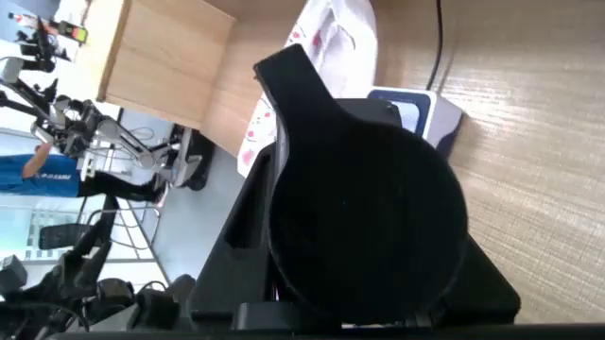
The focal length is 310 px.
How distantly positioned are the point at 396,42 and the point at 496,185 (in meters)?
0.241

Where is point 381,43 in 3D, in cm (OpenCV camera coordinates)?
(11.7, -18.3, 45.2)

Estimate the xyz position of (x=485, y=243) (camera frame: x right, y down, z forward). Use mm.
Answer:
(182, 74, 303)

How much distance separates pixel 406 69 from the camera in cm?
41.1

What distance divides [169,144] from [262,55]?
6.003 feet

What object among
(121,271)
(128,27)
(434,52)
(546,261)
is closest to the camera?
(546,261)

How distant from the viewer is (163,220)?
2.818 metres

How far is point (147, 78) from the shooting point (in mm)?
778

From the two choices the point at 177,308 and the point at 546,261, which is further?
the point at 177,308

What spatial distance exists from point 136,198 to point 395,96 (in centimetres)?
291.1

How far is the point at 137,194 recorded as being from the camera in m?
2.737

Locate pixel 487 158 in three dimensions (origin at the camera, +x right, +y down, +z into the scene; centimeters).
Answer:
(19.2, -1.0, 31.7)

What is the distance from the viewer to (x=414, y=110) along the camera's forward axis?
1.037 ft

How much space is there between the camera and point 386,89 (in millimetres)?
345

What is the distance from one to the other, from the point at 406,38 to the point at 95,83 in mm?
734

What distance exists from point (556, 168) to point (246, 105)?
23.44 inches

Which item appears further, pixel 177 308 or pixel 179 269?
pixel 179 269

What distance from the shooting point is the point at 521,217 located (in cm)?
28.5

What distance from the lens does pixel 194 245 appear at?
2.270 metres

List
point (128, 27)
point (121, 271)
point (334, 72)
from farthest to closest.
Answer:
point (121, 271)
point (128, 27)
point (334, 72)

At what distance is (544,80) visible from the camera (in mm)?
293

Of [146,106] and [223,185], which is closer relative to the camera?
[146,106]

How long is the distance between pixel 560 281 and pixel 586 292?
1.6 cm
